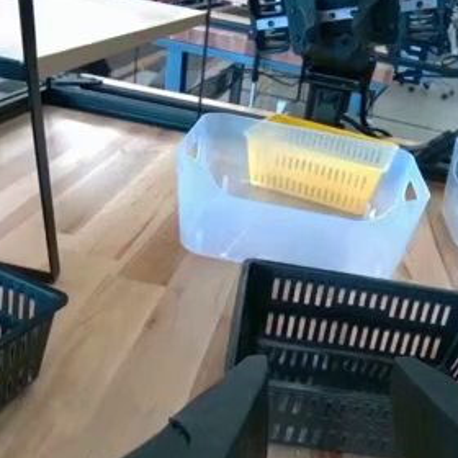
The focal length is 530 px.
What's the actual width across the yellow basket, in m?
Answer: 0.078 m
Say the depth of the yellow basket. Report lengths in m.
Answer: 0.529 m
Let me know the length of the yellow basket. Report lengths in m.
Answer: 0.136 m
